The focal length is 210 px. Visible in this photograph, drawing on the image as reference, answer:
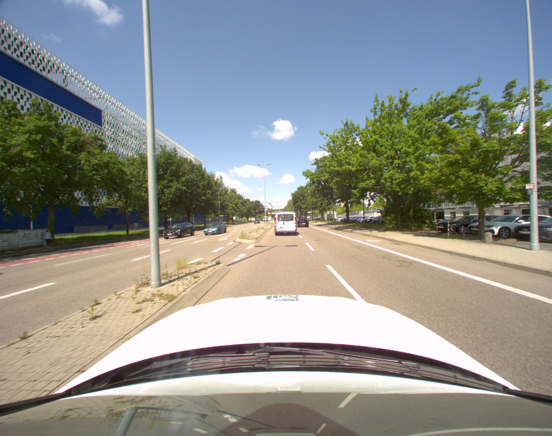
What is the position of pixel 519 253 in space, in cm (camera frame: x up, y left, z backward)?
(-123, -817, -705)

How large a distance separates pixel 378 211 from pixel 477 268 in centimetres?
1643

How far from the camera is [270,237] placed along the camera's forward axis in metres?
16.1

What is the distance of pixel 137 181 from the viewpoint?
29.0m

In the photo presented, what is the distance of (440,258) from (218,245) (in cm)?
1054

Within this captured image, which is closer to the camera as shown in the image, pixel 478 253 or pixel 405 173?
pixel 478 253

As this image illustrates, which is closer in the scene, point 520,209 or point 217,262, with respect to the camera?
point 217,262

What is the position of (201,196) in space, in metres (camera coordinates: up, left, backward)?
(4.61, 17.97, -47.56)

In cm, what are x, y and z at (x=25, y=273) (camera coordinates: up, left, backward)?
(-203, 933, -757)

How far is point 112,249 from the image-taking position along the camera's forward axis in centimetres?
1458

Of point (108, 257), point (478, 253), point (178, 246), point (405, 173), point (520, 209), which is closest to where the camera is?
point (478, 253)

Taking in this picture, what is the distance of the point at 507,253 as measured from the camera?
23.4ft

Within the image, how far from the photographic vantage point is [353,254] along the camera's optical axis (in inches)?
323

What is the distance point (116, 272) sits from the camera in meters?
6.60

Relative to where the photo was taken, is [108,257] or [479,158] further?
[108,257]

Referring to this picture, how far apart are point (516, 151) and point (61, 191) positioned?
113 feet

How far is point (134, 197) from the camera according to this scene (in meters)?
28.1

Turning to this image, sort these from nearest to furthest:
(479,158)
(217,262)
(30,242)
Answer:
1. (217,262)
2. (479,158)
3. (30,242)

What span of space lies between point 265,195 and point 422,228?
22.0 metres

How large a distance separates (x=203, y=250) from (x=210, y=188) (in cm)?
4432

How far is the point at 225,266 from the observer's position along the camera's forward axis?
6.12 meters

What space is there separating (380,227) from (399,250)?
36.4 feet

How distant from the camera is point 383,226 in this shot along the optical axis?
19899 millimetres
